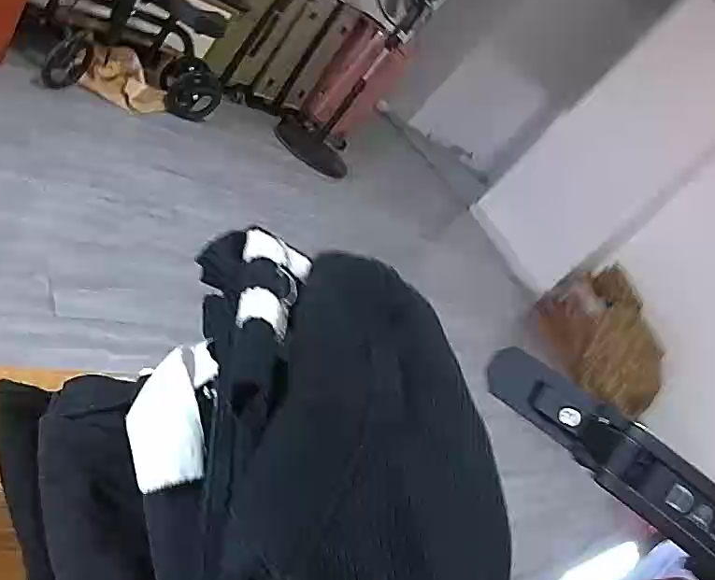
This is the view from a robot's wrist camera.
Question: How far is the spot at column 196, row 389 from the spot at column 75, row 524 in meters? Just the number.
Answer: 0.08

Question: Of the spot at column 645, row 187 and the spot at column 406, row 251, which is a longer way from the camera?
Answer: spot at column 645, row 187

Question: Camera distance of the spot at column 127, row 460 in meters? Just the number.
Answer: 0.22

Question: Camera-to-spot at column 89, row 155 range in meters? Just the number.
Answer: 1.35

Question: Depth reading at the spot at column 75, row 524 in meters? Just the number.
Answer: 0.19

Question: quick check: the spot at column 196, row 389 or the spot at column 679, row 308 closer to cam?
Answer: spot at column 196, row 389

